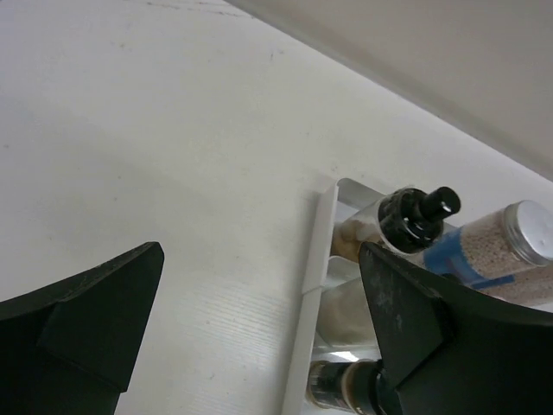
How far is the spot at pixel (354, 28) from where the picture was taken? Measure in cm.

The distance between the lens and the spot at pixel (354, 28) is 52.1 centimetres.

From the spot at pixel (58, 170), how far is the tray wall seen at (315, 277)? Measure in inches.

Between the spot at pixel (58, 170) and the tray wall seen at (315, 277), the distance is 10.3 inches.

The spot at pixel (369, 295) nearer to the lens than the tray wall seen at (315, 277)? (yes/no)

Yes

